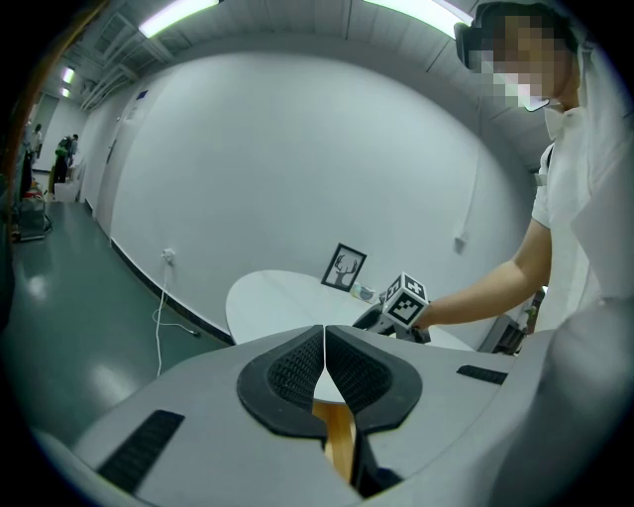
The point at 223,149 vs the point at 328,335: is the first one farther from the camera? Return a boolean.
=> True
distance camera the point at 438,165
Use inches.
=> 27.3 inches.
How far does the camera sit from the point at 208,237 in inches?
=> 30.2 inches.
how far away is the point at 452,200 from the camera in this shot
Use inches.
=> 28.3 inches.
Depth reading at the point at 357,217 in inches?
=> 29.2 inches.
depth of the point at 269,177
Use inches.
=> 28.5 inches.
